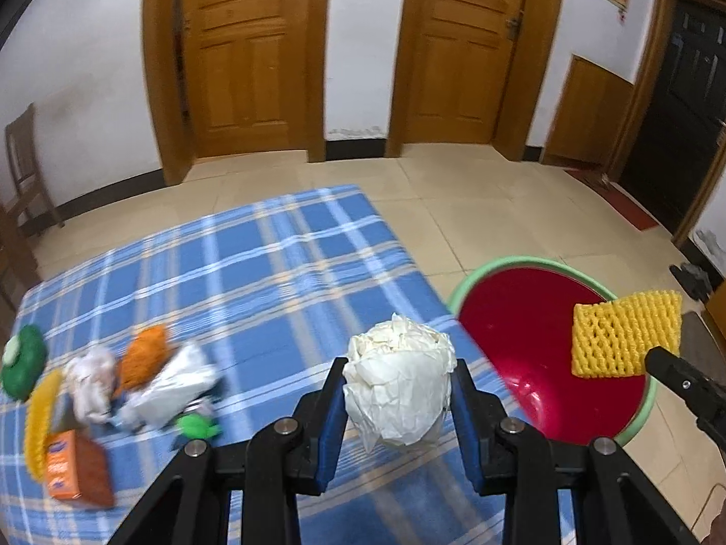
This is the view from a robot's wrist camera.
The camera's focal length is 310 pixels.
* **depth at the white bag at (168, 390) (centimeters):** 15.4
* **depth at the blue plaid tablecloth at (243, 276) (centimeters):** 26.6
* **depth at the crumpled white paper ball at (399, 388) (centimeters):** 9.3
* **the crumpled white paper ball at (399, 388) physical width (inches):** 1.4
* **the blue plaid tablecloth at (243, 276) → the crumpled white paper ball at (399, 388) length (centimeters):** 23.2
